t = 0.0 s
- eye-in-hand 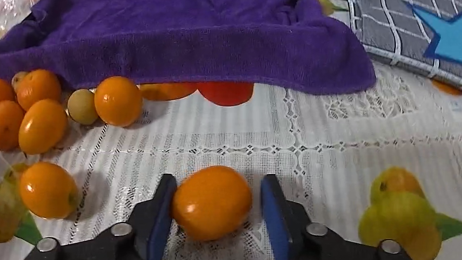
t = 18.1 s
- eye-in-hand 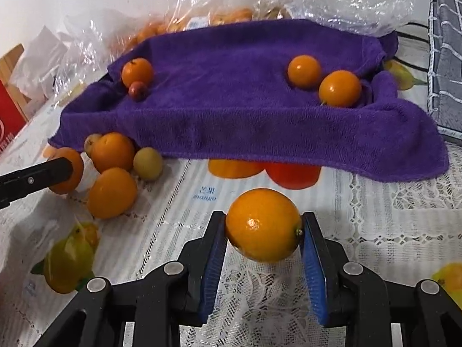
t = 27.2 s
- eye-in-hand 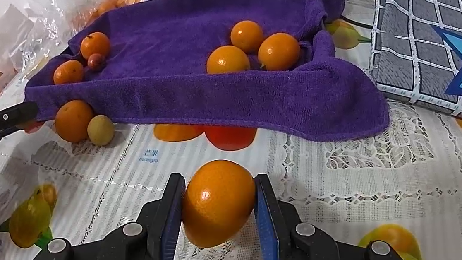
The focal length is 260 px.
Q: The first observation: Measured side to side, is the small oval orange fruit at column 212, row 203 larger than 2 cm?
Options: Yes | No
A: Yes
